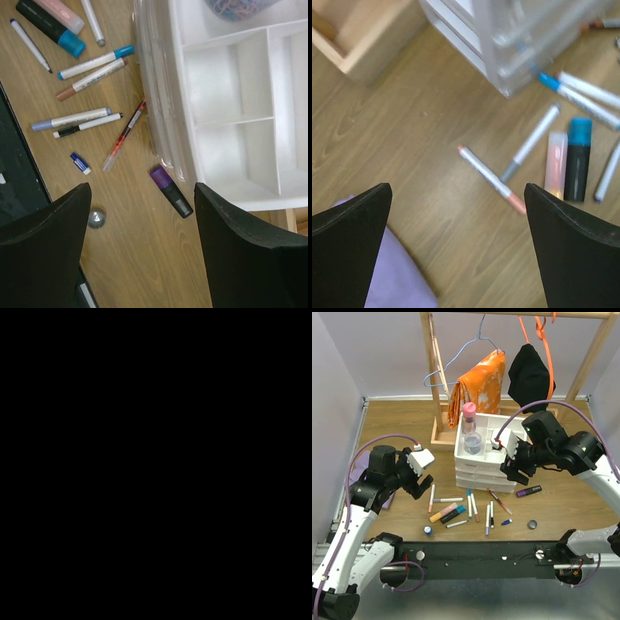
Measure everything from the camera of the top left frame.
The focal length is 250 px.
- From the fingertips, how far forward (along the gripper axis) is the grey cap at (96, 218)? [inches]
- About 4.3in
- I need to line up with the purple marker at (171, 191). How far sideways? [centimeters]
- Right by 4.0cm
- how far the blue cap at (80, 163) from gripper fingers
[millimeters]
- About 277mm
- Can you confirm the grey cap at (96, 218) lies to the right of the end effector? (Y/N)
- N
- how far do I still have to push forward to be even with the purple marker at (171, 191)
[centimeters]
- About 14.8cm
